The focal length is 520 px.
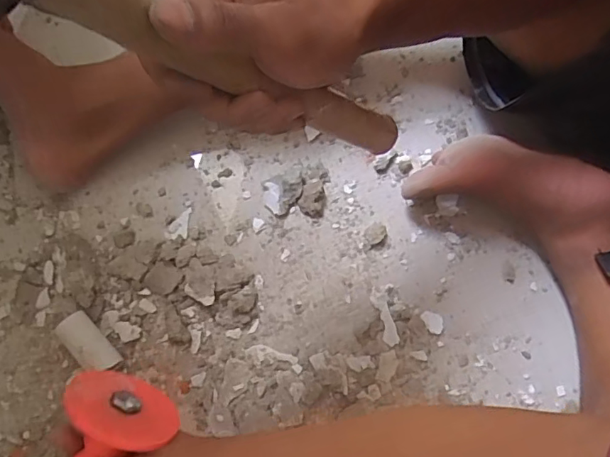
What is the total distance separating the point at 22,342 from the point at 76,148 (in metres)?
0.199

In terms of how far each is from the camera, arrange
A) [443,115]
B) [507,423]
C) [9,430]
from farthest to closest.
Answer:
[443,115] → [9,430] → [507,423]

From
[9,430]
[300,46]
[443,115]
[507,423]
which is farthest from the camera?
[443,115]

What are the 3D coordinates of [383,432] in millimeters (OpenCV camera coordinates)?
(48, 125, 318)

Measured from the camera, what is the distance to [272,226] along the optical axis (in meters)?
0.530

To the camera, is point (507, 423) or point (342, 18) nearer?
point (342, 18)

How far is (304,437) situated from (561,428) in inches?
5.95

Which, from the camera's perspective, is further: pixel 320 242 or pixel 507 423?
pixel 320 242

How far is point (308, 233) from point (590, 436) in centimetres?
30.5

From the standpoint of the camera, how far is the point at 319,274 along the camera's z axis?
0.519m

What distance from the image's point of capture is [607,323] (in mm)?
469

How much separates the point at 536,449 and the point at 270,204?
328 millimetres

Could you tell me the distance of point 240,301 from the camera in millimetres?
491

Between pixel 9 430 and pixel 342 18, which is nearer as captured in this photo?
pixel 342 18

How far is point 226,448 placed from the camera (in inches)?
12.98

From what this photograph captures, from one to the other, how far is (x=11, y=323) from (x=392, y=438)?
0.392 metres

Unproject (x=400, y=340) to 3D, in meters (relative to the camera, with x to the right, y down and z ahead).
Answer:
(0.091, 0.109, 0.501)

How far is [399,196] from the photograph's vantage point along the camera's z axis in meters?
0.541

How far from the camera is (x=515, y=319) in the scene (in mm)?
514

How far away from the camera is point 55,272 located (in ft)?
1.665

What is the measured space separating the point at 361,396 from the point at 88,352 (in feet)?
0.837

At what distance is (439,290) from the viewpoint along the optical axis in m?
0.517

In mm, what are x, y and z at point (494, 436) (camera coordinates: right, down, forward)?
(109, 120, 303)
